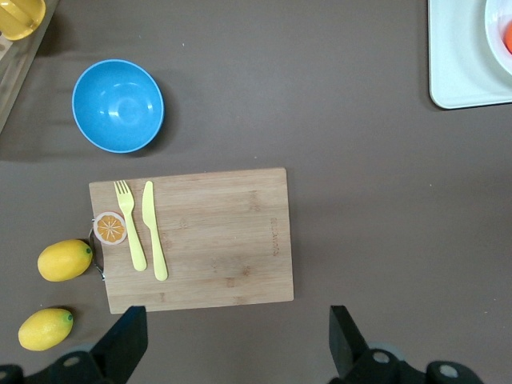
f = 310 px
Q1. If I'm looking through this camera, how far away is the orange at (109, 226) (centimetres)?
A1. around 52.2 cm

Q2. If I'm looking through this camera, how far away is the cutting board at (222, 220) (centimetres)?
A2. around 52.5 cm

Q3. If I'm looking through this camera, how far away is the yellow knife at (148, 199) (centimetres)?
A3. around 51.8 cm

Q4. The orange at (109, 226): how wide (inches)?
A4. around 2.2 in

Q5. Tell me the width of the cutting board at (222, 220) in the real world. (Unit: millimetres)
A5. around 322 mm

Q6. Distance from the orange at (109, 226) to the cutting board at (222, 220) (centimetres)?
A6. around 19.2 cm

